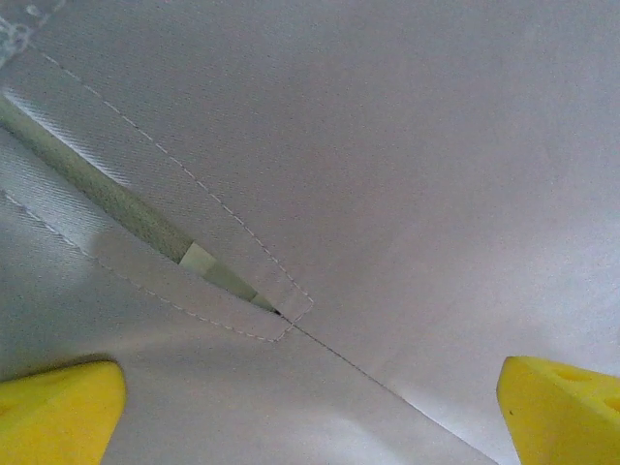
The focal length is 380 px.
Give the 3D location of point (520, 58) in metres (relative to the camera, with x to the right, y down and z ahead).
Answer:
(0.059, -0.048, 0.103)

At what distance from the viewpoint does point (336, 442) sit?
139 millimetres

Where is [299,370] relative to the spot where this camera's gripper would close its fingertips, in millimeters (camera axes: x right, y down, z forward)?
(-2, 7, 24)

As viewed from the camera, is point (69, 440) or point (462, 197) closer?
point (69, 440)

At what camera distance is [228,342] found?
102mm

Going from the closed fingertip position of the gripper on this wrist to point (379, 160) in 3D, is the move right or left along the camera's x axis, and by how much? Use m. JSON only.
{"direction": "right", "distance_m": 0.019}

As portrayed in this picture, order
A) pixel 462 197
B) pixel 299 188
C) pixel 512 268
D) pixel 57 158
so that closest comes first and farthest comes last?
1. pixel 57 158
2. pixel 299 188
3. pixel 462 197
4. pixel 512 268

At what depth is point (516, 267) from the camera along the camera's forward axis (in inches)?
5.53

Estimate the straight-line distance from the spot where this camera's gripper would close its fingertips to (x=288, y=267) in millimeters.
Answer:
28

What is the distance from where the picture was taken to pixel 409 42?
89 mm

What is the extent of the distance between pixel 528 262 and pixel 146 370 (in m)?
0.135

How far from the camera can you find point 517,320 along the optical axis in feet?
0.509

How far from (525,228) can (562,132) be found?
0.033m

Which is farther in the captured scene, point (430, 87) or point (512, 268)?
point (512, 268)

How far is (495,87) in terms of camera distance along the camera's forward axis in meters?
0.104

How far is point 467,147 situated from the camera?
0.108m

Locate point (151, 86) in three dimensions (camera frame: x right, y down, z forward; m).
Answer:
(-0.029, -0.028, 0.072)

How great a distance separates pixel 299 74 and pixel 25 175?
57mm

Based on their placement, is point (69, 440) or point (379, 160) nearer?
point (69, 440)

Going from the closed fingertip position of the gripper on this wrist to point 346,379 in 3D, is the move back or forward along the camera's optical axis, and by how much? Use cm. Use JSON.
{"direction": "forward", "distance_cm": 3.4}

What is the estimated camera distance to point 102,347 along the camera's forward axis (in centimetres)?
8.8

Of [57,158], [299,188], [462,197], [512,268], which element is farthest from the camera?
[512,268]

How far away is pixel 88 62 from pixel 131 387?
7.5 centimetres

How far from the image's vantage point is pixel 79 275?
0.080 meters

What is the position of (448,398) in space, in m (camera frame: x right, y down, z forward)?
(0.060, 0.069, 0.157)

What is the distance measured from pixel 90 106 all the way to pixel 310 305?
72mm

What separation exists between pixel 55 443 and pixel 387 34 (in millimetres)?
109
